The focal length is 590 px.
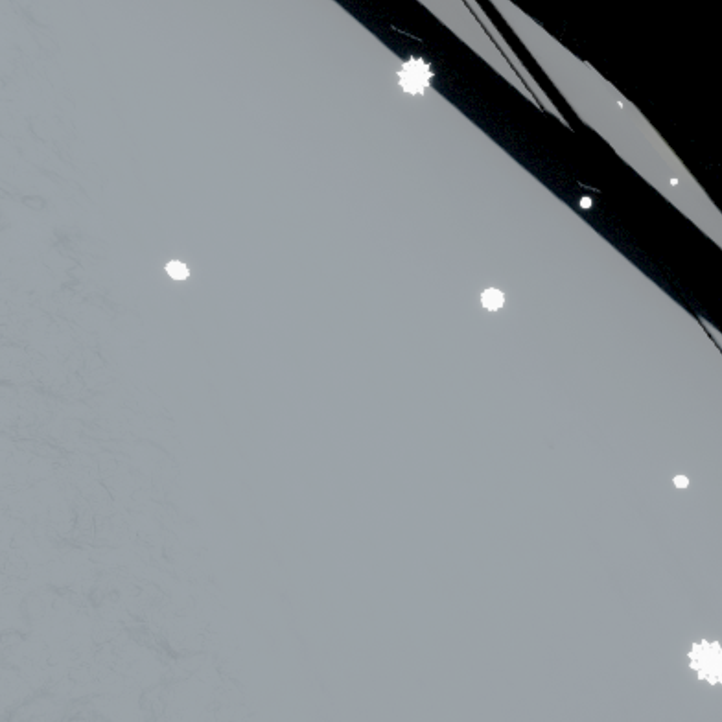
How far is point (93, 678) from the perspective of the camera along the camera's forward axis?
82.9 inches

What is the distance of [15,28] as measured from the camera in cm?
415

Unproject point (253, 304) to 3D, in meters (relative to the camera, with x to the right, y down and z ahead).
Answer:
(-0.76, -0.37, 4.04)

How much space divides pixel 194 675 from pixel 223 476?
41.0 inches

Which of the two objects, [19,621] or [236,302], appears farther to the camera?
[236,302]

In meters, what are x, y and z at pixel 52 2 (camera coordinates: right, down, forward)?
(-2.49, -2.84, 4.75)

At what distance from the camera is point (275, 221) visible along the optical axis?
4758 millimetres

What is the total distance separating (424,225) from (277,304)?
2.48m

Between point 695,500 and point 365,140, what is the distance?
489 cm

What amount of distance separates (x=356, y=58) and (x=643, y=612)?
266 inches

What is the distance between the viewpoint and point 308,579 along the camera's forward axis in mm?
3052

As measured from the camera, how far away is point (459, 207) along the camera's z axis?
22.6 feet

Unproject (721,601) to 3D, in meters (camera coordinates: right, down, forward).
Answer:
(3.05, 2.09, 5.26)

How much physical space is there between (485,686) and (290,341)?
244 centimetres

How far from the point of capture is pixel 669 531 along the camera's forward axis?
5439 millimetres

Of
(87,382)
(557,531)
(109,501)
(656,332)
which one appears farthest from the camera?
(656,332)

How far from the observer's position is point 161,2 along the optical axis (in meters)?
5.75

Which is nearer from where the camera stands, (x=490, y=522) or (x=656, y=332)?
(x=490, y=522)

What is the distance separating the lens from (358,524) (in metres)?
3.47

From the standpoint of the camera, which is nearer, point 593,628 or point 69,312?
point 69,312

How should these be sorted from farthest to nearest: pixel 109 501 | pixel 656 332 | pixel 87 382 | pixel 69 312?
pixel 656 332
pixel 69 312
pixel 87 382
pixel 109 501

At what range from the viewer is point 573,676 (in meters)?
3.76

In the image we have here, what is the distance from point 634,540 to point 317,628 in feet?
10.7
